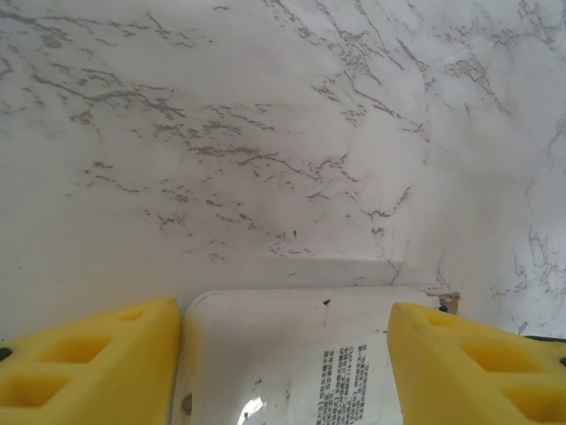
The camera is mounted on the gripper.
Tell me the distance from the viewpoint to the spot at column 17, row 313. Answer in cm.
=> That's 7.5 cm.
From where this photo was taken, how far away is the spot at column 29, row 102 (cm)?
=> I'd estimate 7.5 cm.
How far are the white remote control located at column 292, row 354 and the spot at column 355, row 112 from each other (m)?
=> I'd say 0.087 m.
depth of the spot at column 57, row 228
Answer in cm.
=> I'd estimate 7.9 cm.
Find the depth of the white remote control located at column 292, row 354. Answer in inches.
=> It's about 3.7 in away.
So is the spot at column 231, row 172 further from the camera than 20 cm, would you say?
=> No
